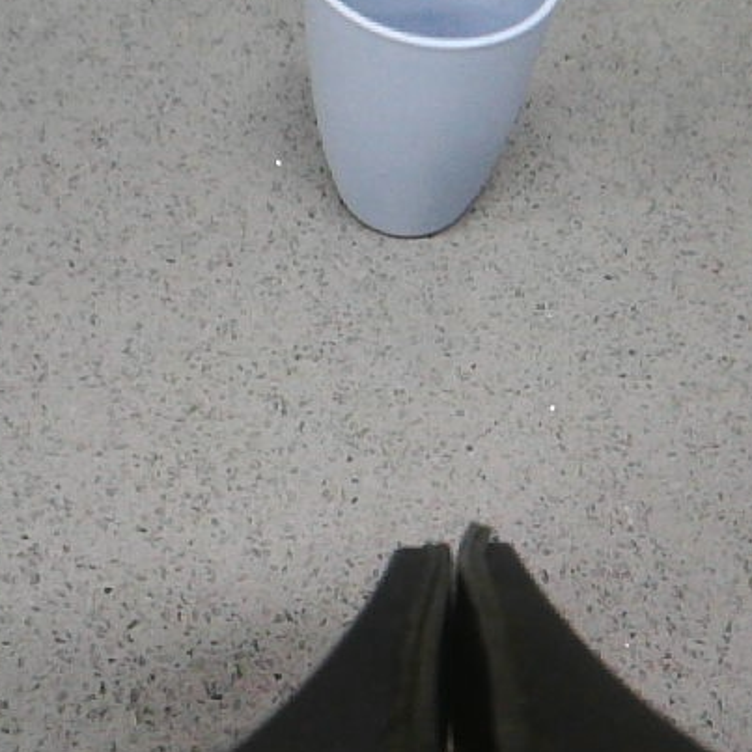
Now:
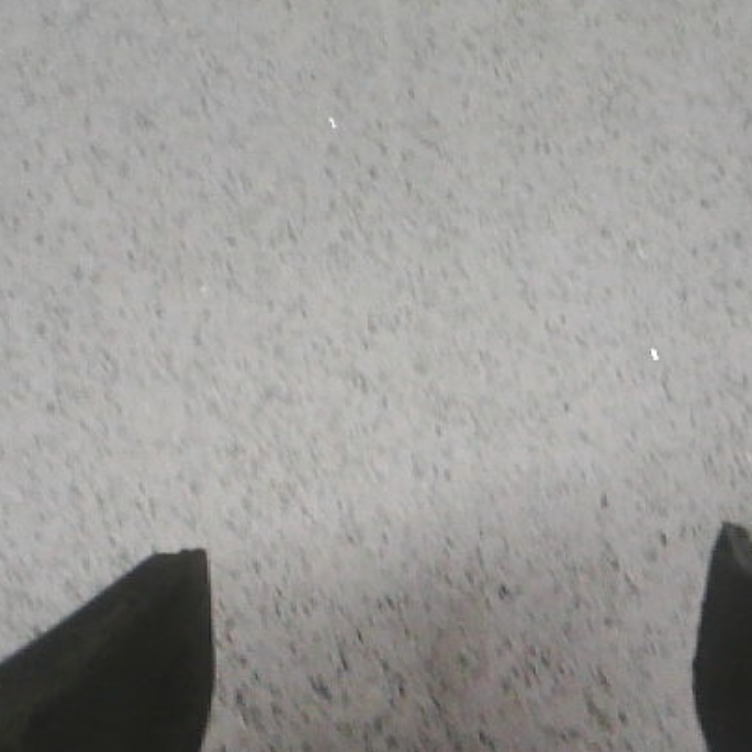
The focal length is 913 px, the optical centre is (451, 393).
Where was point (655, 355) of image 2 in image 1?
[554, 408]
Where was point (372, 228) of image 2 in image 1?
[307, 264]
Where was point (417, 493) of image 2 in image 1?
[323, 514]
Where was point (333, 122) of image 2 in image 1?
[280, 162]
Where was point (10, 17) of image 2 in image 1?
out of view
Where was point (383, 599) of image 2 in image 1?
[281, 610]
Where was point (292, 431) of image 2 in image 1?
[211, 445]
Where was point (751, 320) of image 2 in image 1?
[641, 385]
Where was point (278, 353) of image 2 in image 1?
[206, 371]
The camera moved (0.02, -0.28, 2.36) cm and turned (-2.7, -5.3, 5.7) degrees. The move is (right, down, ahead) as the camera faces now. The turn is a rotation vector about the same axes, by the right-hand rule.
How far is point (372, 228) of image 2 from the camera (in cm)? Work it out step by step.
Same point in image 1: (307, 264)
Lens distortion: small
Without the rotation = (307, 264) rotated by (2.7, 5.3, -5.7) degrees = (378, 232)
Parallax in x = 378 − 372 = 6 px, too small to triangulate
Depth ≈ 31.6 cm
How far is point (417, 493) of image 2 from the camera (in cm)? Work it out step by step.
Same point in image 1: (323, 514)
Lens distortion: small
Without the rotation = (323, 514) rotated by (2.7, 5.3, -5.7) degrees = (419, 477)
Parallax in y = 477 − 493 = -16 px
Pixels from centre = 477 − 393 = 84 px
Depth = (focal length × move down − pixels from centre × move ahead) ÷ parallax = (913 × (-0.28) − 84 × 2.36) ÷ (-16) = (-255.64 − 198.24) ÷ (-16) = -453.88 ÷ (-16) = 28.4 cm
